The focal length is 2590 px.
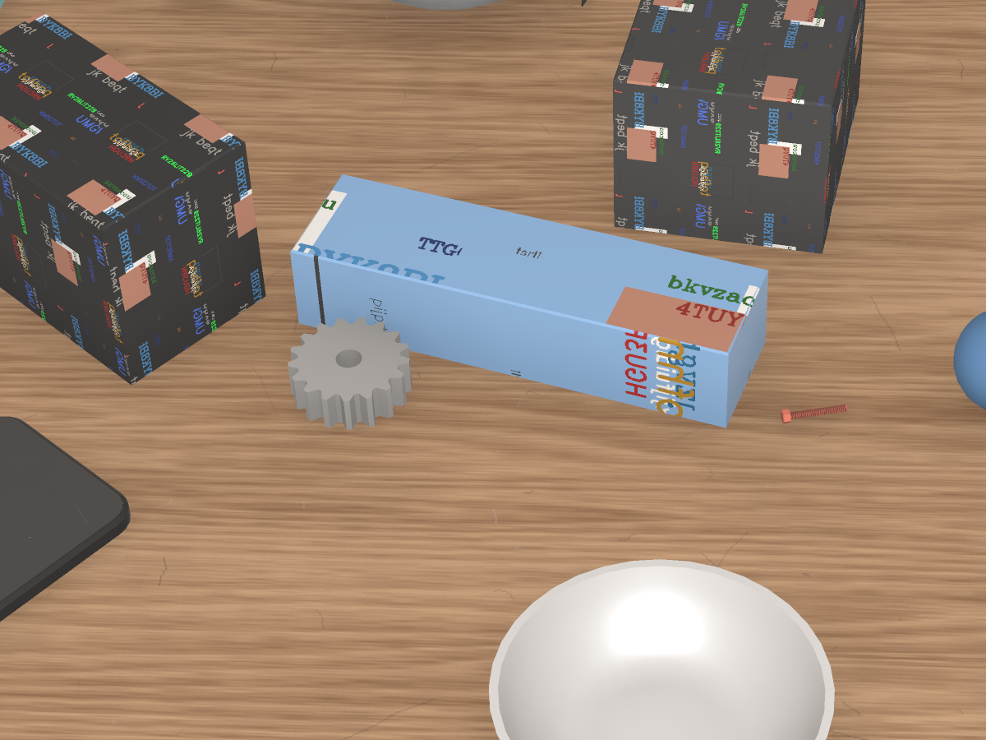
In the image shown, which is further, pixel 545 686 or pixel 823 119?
pixel 823 119

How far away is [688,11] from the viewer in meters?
1.019

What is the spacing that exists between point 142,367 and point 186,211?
6.6 cm

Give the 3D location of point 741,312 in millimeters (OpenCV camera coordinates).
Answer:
(91, -21, 946)

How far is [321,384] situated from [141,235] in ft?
0.282

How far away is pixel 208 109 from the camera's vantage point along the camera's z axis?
43.61 inches

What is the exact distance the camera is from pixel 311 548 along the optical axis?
0.923 metres

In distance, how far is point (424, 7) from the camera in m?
1.133

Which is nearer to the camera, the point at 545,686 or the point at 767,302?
the point at 545,686

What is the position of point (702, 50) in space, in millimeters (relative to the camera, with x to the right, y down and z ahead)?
(81, -124, 1001)

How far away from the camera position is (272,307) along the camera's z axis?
3.330ft

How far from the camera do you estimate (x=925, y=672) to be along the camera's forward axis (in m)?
0.871

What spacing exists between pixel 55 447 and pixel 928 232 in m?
0.355

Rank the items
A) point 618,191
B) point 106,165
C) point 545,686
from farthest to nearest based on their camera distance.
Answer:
1. point 618,191
2. point 106,165
3. point 545,686

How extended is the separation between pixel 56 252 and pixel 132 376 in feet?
0.182

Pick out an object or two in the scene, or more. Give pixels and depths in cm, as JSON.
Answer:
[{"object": "gear", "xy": [350, 373], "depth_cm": 96.5}]

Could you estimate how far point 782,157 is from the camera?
0.995 meters

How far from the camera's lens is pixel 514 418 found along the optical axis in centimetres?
96.6
